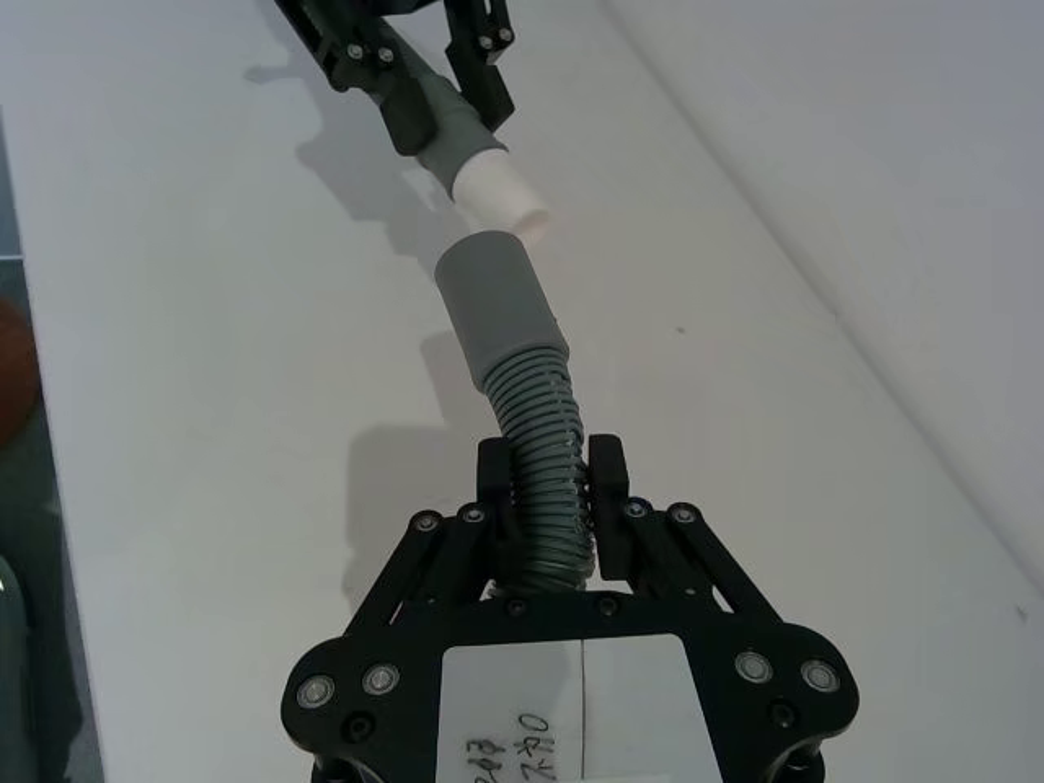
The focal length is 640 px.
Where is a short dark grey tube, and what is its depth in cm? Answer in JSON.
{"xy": [486, 281], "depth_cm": 17.5}
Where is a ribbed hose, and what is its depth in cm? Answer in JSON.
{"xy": [527, 387], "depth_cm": 16.8}
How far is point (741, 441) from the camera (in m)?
0.363
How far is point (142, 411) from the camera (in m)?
0.252
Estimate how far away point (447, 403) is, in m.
0.310
